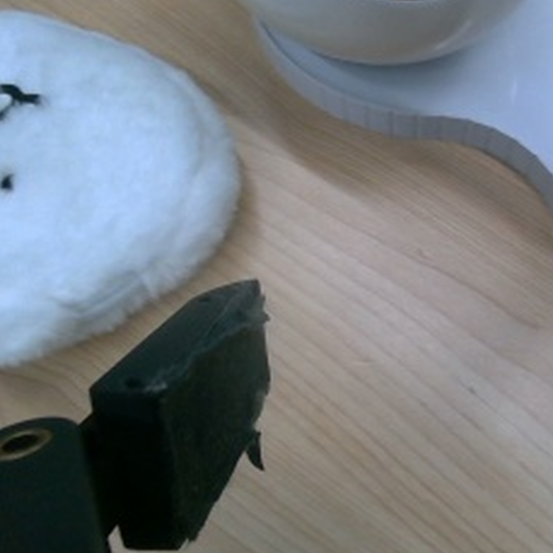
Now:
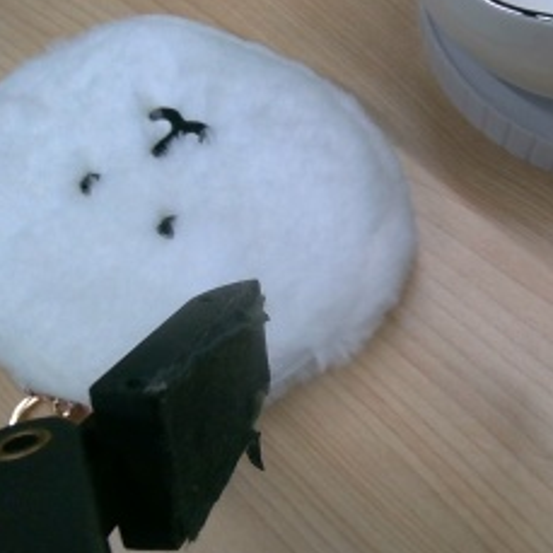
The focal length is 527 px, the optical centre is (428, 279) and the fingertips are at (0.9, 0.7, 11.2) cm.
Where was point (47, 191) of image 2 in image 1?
out of view
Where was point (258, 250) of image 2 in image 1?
[86, 193]
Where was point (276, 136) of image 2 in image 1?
[103, 100]
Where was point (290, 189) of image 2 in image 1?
[115, 142]
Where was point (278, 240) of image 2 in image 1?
[105, 183]
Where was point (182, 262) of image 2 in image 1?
[20, 210]
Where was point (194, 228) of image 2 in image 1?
[30, 180]
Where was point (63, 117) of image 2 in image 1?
out of view
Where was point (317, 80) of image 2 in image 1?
[151, 59]
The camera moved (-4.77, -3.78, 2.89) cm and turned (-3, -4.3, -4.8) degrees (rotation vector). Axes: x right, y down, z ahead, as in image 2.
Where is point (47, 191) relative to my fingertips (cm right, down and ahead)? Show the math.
In image 1: out of view, so can't triangulate
Depth by eye ~ 15.1 cm
Right of the camera ~ -11.1 cm
Down from the camera ~ -2.5 cm
From the fingertips = (right, down, depth) - fingertips = (-11.1, -2.5, 15.1) - (0.9, 0.7, 11.2) = (-12.0, -3.2, 3.9) cm
Would closing now pinch that exact spot? no
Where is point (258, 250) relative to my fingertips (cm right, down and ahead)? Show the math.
In image 1: (86, 193)
Lens distortion: small
Corrected for the turn = (86, 193) rotated by (3, 4.3, 4.8) degrees = (145, 143)
Disparity in x = 145 - 258 = -113 px
Pixels from centre = 145 - 428 = -283 px
Depth = (focal length * move right - pixels from centre * move ahead) / disparity = (527 * (-4.77) - (-283) * 2.89) / (-113) = (-2513.79 - (-817.87)) / (-113) = -1695.92 / (-113) = 15.0 cm
Right of the camera = (x - centre x) * depth / focal length = (258 - 428) * 15.0 / 527 = -4.8 cm
Down from the camera = (y - centre y) * depth / focal length = (250 - 279) * 15.0 / 527 = -0.8 cm
From the fingertips = (right, down, depth) - fingertips = (-4.8, -0.8, 15.0) - (0.9, 0.7, 11.2) = (-5.7, -1.5, 3.8) cm
Would closing now pinch that exact spot? no
